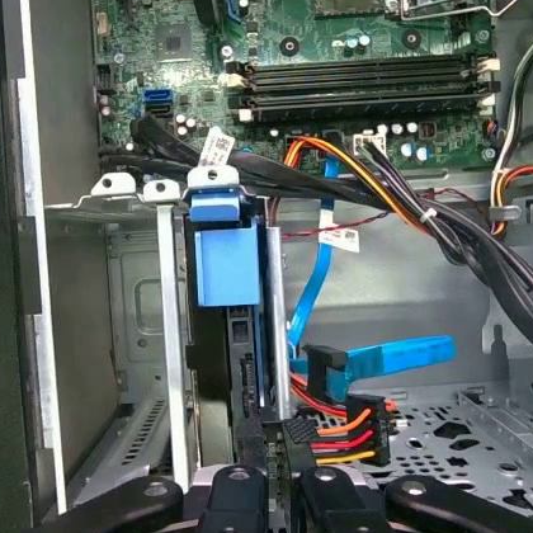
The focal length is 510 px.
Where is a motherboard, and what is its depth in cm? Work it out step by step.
Location: (270, 41)
Edge pixels: (95, 54), (491, 54)
Size in pixels = 491 - 95 = 396 px
True size ≈ 24.0 cm
Depth = focal length · true size / size in pixels = 510 · 24.0 / 396 = 30.9 cm
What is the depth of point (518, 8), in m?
0.300
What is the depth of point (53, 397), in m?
0.164
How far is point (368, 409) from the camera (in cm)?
18.3
